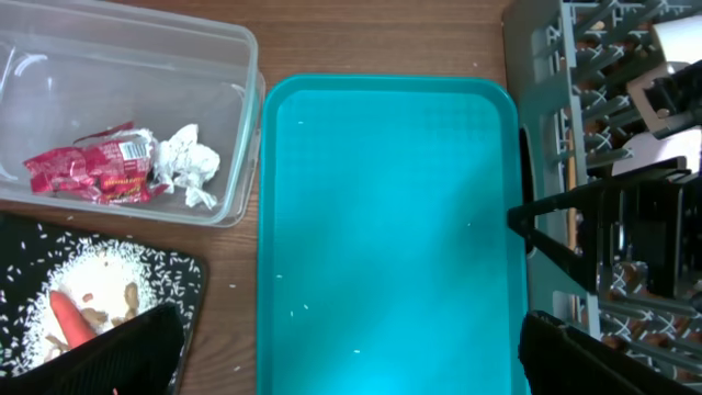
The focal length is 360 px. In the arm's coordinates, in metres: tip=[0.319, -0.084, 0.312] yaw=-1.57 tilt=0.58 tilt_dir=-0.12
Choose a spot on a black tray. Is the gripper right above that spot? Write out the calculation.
Black tray: at (180, 273)
Spot straight below the gripper: (329, 260)
Offset right in the picture ~ -0.166 m
Offset up in the picture ~ -0.017 m
Picture right, in the arm's axes = (cos(yaw), sin(yaw)) = (cos(-1.57), sin(-1.57)) = (0.001, -1.000)
Picture up, in the arm's axes = (-sin(yaw), cos(yaw)) = (1.000, 0.001)
Move = offset right * picture right + offset up * picture up = -0.166 * (0.001, -1.000) + (-0.017) * (1.000, 0.001) = (-0.017, 0.166) m
New position = tip + move = (0.319, -0.084) + (-0.017, 0.166) = (0.302, 0.082) m
Length of the move = sqrt((-0.017)**2 + 0.166**2) = 0.167 m
Lined up (within 0.02 m)? 0.167 >= 0.02, so no
